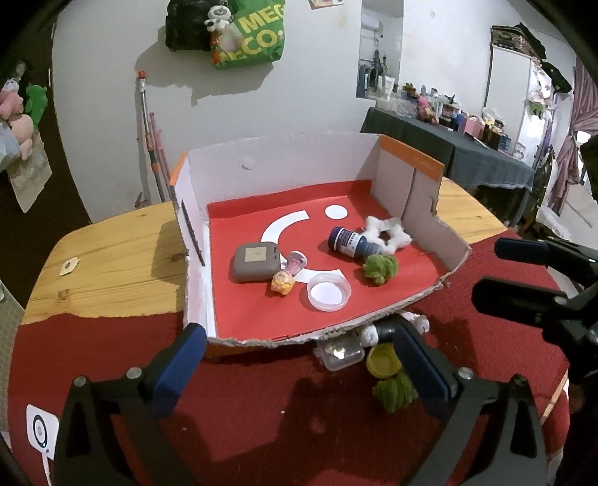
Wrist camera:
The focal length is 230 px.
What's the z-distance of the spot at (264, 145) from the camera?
26.6 cm.

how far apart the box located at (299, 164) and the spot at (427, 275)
21.8 cm.

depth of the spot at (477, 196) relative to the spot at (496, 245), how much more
121.5 cm.

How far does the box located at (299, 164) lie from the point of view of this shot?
29.8 cm.

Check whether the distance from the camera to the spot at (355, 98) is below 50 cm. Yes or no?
No.

